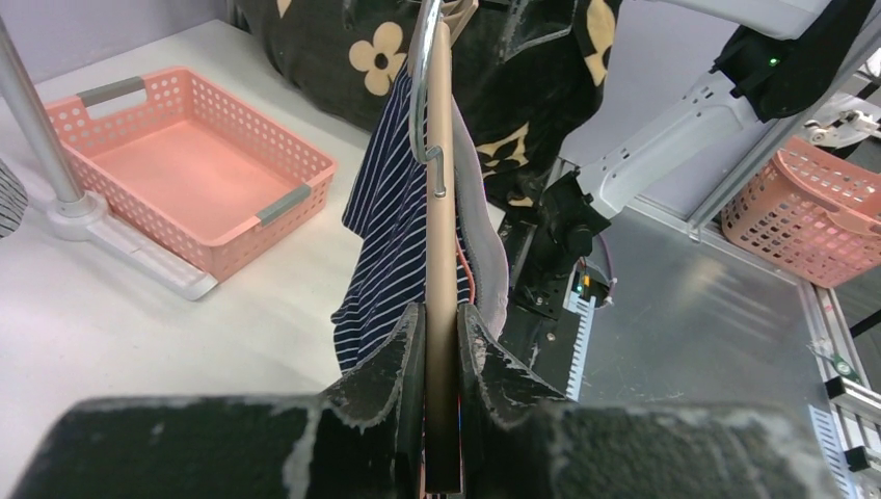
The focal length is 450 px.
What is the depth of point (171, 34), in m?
0.824
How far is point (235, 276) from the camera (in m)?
0.532
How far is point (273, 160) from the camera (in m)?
0.650
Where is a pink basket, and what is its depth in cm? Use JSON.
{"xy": [206, 176], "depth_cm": 61.9}
